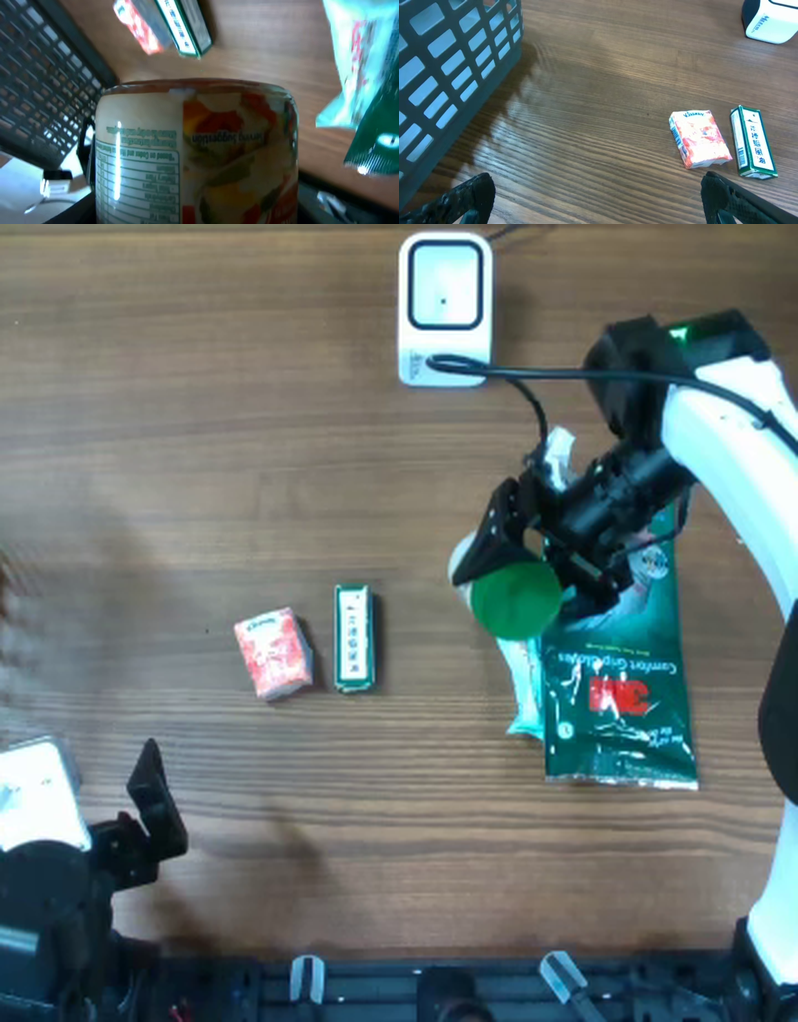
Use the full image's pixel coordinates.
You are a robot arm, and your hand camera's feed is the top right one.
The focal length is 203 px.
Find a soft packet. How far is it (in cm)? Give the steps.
Position in the image: (699, 138)
Edges: (688, 110), (709, 165)
Apparent size = sqrt((709 - 688)**2 + (165 - 110)**2) = 59 px
Physical size ~ 7.2 cm
Depth = focal length * physical size / apparent size = 203 * 7.2 / 59 = 24.8 cm
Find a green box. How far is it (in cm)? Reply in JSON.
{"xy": [752, 149], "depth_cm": 24.7}
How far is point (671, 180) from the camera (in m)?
0.244
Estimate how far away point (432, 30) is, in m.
0.154
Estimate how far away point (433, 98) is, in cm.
17.7
